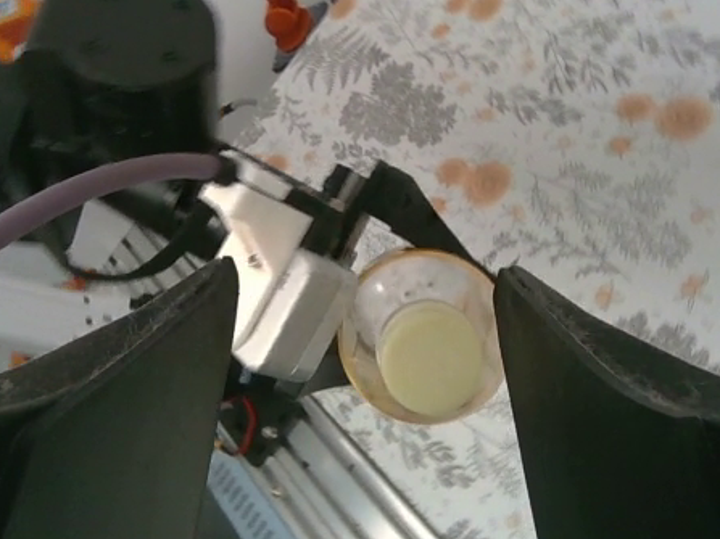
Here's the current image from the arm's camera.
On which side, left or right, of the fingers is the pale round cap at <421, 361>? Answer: Right, no doubt.
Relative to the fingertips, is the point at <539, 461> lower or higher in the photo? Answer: In the photo, the point at <539, 461> appears lower than the fingertips.
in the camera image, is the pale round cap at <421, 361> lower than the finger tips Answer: Yes.
